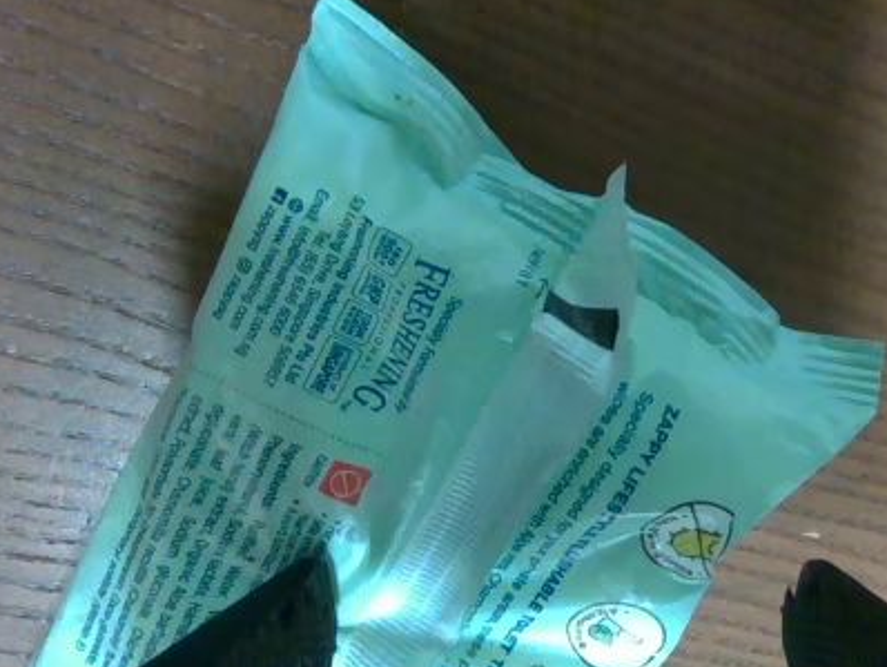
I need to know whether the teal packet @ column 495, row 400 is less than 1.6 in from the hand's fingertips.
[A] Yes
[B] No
[A]
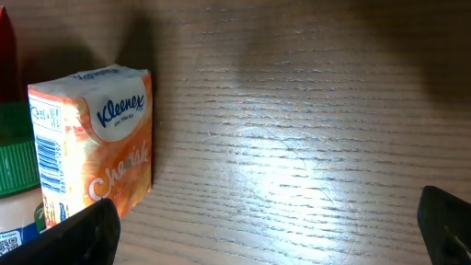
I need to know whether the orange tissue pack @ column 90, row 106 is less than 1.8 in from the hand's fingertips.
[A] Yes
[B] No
[B]
